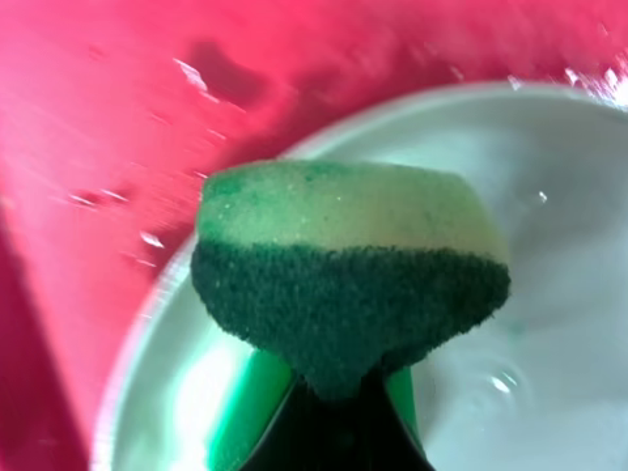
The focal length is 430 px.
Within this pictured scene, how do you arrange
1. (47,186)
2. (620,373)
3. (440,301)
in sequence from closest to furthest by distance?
(440,301) < (47,186) < (620,373)

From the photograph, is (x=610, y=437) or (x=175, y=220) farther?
(x=610, y=437)

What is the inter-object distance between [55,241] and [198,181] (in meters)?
0.034

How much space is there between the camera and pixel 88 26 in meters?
0.092

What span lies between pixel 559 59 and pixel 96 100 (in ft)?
0.376

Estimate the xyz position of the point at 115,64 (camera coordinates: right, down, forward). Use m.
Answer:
(-0.043, -0.037, 0.094)

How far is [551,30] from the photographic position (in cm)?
10.6

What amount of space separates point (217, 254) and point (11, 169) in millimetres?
54

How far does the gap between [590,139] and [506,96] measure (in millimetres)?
25

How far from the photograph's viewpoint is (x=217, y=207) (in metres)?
0.083

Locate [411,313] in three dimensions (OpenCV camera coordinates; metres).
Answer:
(0.017, 0.014, 0.074)

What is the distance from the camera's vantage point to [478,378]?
116 mm

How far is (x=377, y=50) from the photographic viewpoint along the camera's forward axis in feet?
0.332

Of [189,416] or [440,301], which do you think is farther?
[189,416]

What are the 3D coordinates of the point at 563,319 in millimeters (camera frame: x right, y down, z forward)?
(72, 24, 117)

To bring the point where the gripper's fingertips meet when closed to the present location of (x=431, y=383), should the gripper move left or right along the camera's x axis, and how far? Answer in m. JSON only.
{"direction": "right", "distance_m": 0.027}

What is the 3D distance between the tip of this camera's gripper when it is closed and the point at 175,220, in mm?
54

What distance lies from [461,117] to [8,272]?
0.360ft

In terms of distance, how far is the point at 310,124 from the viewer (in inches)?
4.03

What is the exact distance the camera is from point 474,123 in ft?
0.333

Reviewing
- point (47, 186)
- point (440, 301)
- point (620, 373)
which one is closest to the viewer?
point (440, 301)

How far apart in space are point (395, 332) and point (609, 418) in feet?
0.337

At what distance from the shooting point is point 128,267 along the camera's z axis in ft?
0.337

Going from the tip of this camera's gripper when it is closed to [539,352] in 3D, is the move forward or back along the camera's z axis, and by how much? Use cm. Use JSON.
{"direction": "forward", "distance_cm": 2.3}

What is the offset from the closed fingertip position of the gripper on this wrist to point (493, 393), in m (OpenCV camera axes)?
(0.046, 0.011, 0.023)

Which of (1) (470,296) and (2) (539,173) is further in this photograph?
(2) (539,173)

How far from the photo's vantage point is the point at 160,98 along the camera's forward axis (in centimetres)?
9.7
